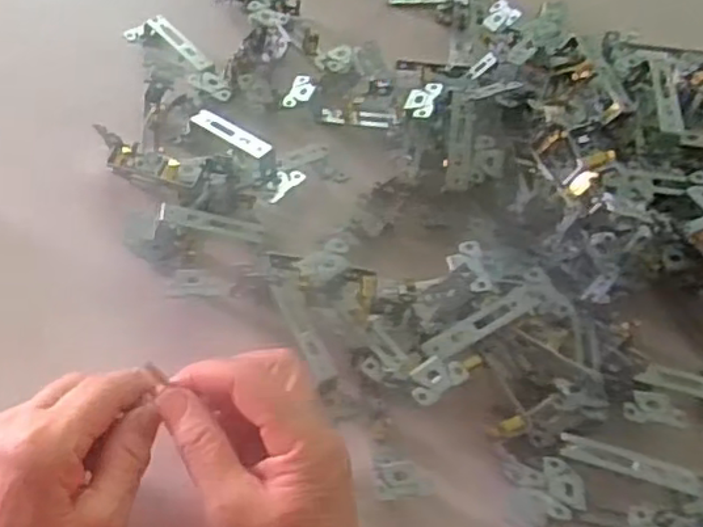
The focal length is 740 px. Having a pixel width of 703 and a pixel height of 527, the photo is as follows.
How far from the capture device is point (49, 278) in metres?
0.46

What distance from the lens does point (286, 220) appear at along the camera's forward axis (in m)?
0.51

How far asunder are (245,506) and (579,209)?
271 mm

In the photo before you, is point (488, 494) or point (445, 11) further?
point (445, 11)

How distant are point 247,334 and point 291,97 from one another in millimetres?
186

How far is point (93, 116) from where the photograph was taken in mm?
529

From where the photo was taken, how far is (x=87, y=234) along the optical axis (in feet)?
1.58

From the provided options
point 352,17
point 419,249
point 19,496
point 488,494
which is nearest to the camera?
point 19,496

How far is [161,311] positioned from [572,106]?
0.32m

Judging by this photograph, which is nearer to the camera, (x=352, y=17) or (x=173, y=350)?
(x=173, y=350)

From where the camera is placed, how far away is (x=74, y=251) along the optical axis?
1.560 feet

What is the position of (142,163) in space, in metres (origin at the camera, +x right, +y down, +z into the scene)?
(-0.139, -0.067, 0.480)

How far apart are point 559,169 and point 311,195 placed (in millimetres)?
157

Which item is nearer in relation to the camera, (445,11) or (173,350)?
(173,350)

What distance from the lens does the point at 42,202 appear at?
0.49 m

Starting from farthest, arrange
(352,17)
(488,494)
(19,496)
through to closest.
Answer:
(352,17)
(488,494)
(19,496)

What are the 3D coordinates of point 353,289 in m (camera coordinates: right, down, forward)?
(-0.002, 0.016, 0.479)

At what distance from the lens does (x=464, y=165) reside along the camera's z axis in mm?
504

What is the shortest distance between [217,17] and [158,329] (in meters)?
0.28

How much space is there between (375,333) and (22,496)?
22.2cm

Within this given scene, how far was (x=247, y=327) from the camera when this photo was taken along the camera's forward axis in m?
0.47

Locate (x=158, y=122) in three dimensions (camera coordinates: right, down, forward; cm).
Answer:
(-14.0, -10.3, 52.5)

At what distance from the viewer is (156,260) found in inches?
18.49
